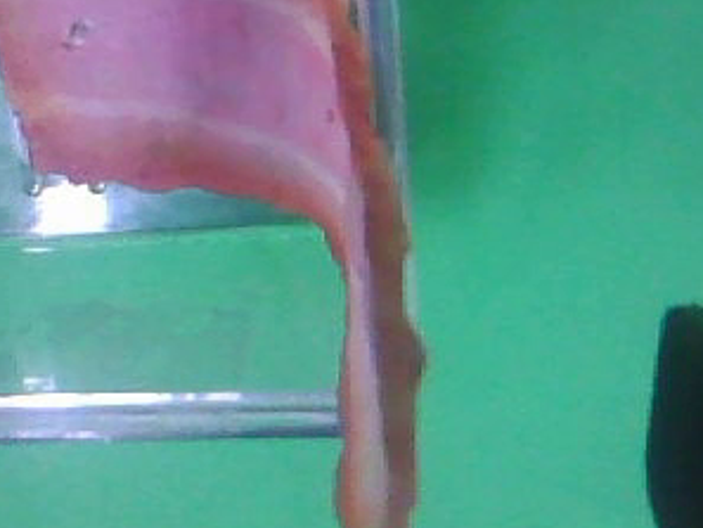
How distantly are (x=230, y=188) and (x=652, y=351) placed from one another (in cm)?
7.7

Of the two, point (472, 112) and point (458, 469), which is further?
point (458, 469)

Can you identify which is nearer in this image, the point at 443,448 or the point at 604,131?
the point at 604,131

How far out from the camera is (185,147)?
0.187m

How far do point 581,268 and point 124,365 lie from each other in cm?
8.0

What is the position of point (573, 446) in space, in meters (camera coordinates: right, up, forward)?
(0.038, -0.031, 0.216)

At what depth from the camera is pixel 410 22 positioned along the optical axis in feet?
0.607

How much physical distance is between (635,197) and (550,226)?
0.014m

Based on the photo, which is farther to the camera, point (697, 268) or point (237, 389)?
point (697, 268)

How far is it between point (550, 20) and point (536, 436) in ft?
0.243

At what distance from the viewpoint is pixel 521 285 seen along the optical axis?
0.203 metres

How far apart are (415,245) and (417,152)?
0.054ft

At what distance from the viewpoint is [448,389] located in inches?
8.33

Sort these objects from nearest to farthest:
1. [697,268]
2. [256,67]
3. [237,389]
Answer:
[237,389], [256,67], [697,268]

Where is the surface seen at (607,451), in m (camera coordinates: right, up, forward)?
(0.044, -0.032, 0.216)

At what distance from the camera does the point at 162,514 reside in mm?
223

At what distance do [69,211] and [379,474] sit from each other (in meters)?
0.093

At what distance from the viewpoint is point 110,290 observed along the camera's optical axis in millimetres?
203

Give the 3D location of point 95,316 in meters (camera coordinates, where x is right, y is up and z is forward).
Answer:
(-0.044, -0.009, 0.206)

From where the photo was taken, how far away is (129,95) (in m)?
0.183

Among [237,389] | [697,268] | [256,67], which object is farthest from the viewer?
[697,268]

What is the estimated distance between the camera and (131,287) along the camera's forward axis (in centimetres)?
20.3

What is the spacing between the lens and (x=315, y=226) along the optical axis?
0.651 ft
